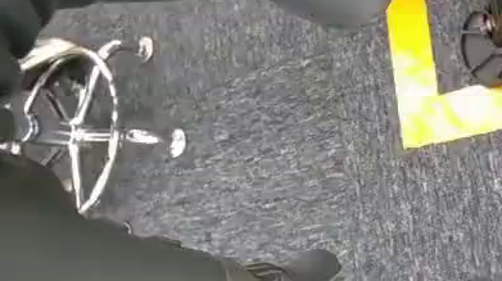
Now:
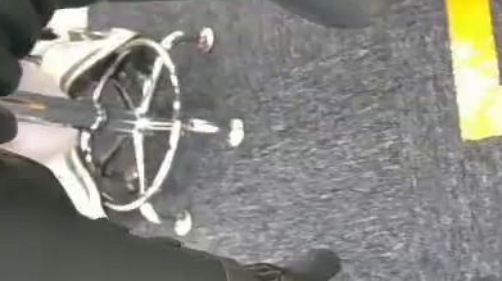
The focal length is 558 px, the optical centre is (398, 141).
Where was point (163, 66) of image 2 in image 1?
[100, 75]
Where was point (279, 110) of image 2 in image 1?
[222, 120]
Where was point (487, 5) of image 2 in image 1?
[425, 17]
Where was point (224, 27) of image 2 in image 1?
[164, 37]
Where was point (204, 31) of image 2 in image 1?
[143, 41]
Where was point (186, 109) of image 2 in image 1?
[125, 120]
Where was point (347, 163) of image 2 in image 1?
[290, 172]
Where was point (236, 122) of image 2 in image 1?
[178, 132]
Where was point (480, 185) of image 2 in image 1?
[421, 191]
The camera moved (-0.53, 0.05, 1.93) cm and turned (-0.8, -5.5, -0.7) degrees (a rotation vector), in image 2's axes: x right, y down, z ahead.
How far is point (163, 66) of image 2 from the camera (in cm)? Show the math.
In image 1: (100, 75)
Lens distortion: small
With the camera's turn undone = (100, 75) rotated by (0.8, 5.5, 0.7) degrees = (166, 67)
Shift in x = 166 − 163 = 3 px, too small to triangulate
Depth ≈ 111.8 cm
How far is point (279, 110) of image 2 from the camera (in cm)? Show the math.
In image 1: (222, 120)
Lens distortion: small
With the camera's turn undone = (222, 120) rotated by (0.8, 5.5, 0.7) degrees = (280, 111)
Shift in x = 280 − 279 = 1 px, too small to triangulate
Depth ≈ 94.5 cm
